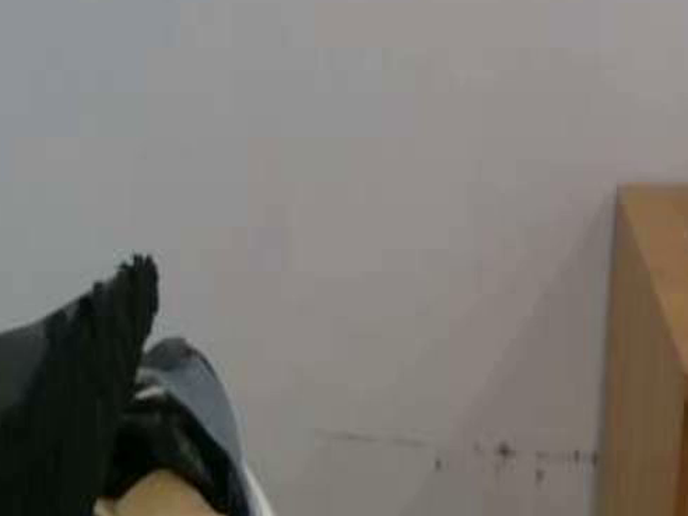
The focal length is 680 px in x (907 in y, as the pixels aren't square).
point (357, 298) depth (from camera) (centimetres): 76.9
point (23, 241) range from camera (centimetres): 85.4
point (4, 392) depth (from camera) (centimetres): 8.4
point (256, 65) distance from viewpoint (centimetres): 72.8
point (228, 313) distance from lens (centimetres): 81.3
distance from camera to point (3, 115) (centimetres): 81.8
